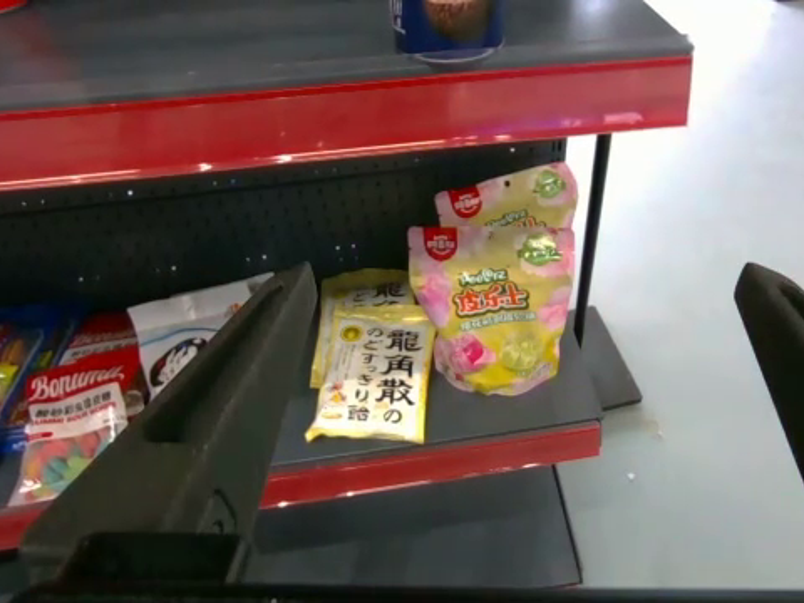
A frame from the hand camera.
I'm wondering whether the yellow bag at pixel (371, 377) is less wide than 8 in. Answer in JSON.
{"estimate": true}

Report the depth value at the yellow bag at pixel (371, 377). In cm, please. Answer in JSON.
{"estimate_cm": 65.2}

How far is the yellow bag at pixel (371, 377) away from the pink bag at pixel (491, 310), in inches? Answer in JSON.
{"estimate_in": 6.8}

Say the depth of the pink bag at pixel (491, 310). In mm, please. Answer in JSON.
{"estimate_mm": 595}

